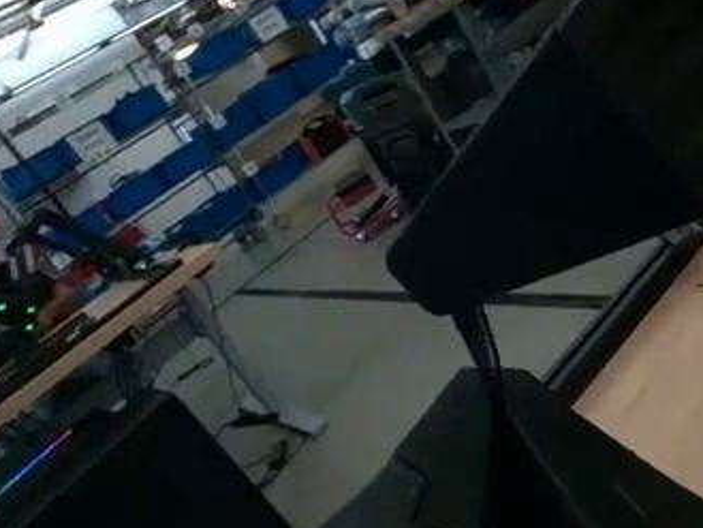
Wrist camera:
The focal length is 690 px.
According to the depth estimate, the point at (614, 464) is 7 centimeters from the camera.
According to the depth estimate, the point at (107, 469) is 180 centimeters from the camera.
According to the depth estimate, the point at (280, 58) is 525 centimeters from the camera.
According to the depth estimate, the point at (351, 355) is 296 centimeters from the camera.
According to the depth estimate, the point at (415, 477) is 7 centimeters from the camera.
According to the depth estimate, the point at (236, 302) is 488 centimeters from the camera.
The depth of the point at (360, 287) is 366 centimeters.
